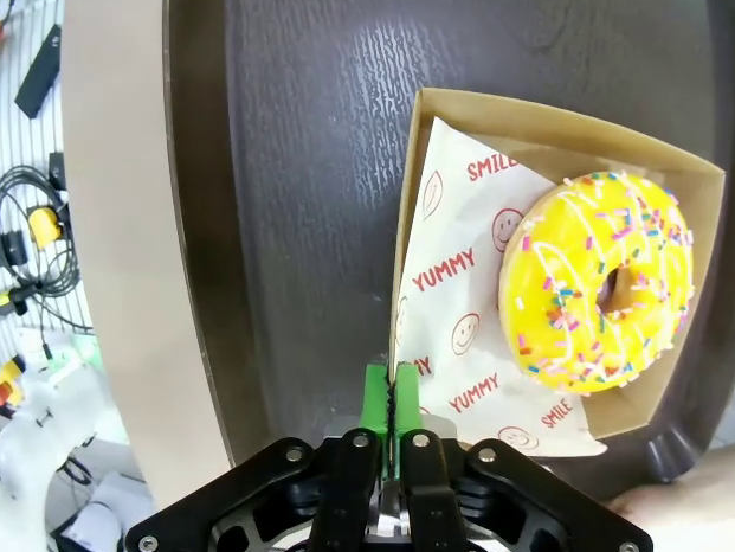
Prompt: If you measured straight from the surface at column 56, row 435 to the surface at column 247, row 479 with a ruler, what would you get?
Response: Approx. 65.3 centimeters.

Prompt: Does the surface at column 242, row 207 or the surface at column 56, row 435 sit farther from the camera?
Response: The surface at column 56, row 435.

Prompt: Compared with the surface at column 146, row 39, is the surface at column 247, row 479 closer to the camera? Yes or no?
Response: Yes.

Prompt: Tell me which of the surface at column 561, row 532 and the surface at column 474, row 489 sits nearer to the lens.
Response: The surface at column 561, row 532.

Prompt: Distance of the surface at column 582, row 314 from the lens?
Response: Approx. 15.6 centimeters.

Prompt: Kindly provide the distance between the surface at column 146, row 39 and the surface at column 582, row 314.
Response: Approx. 44.5 centimeters.

